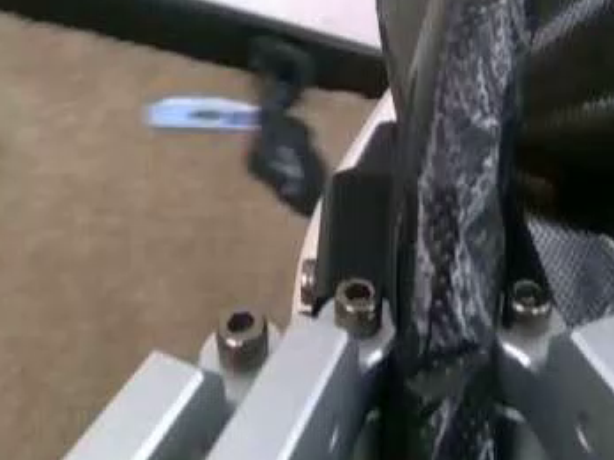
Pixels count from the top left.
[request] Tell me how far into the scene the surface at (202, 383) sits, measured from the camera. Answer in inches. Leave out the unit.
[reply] 3.4
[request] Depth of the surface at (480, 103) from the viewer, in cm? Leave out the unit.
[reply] 8.8
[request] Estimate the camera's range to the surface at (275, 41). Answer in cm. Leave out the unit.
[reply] 54.6
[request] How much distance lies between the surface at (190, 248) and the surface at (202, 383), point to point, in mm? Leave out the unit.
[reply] 397
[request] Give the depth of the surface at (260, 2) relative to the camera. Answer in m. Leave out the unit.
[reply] 0.523
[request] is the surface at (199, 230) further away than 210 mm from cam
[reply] yes
